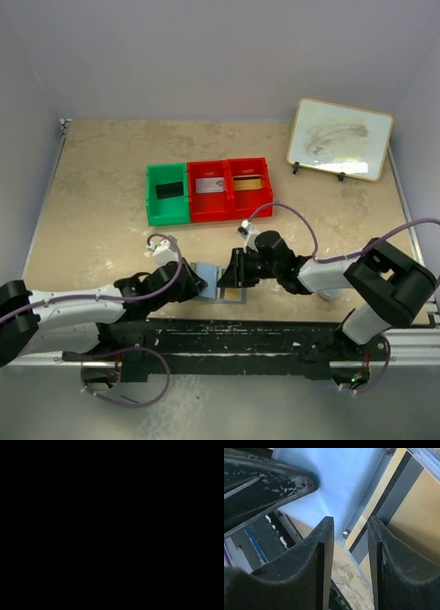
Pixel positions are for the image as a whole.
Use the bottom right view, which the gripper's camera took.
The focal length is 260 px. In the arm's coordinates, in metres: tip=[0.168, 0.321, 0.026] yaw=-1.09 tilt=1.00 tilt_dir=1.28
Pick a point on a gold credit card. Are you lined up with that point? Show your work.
Gold credit card: pixel (431, 513)
Going straight down, the gripper lands at: (365, 516)
Offset right in the picture ≈ 0.045 m
Offset up in the picture ≈ 0.014 m
Picture right, in the arm's axes = (cos(yaw), sin(yaw)) = (cos(-1.09), sin(-1.09)) = (0.462, -0.887)
Picture up, in the arm's axes = (-sin(yaw), cos(yaw)) = (0.887, 0.462)
Move = offset right × picture right + offset up × picture up = 0.045 × (0.462, -0.887) + 0.014 × (0.887, 0.462) = (0.033, -0.033) m
New position = tip + move = (0.168, 0.321) + (0.033, -0.033) = (0.201, 0.288) m
Distance to move = √(0.033² + (-0.033)²) = 0.047 m
Lined up (within 0.02 m)? 0.047 ≥ 0.02, so no
